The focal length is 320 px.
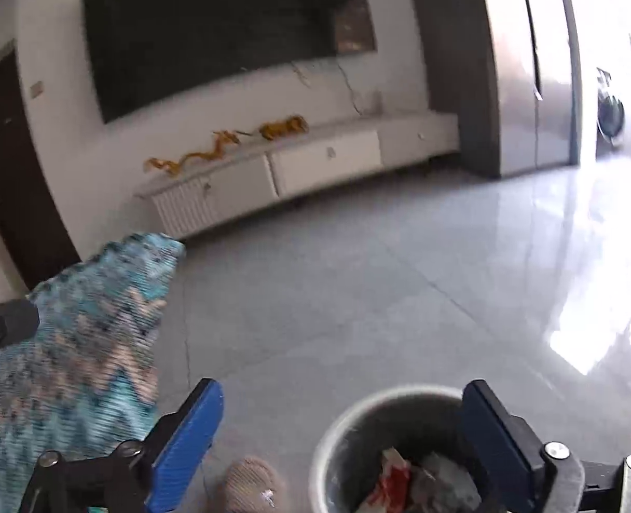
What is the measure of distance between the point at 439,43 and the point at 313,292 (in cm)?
171.7

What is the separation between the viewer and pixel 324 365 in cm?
76.6

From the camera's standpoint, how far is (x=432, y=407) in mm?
360

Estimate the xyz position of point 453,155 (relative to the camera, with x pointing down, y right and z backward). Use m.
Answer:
(-0.683, 0.881, -1.883)

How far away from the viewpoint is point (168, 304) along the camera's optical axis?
3.896 ft

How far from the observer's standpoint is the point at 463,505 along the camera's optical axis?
0.983ft

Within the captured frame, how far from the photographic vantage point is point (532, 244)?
3.383 feet

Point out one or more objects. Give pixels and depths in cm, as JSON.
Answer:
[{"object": "round grey trash bin", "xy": [331, 456], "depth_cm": 32.2}]

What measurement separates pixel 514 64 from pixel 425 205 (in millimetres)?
1035

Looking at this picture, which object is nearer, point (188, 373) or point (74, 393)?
point (74, 393)

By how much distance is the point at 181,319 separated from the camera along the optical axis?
3.536ft

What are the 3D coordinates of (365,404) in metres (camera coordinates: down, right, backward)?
(0.182, 0.060, -0.363)

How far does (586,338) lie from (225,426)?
963 millimetres

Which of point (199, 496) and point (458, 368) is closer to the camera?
point (199, 496)

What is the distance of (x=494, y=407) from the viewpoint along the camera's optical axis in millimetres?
79

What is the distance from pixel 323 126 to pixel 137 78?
1045 mm

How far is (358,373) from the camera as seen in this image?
2.366 ft

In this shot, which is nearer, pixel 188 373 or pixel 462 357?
pixel 462 357
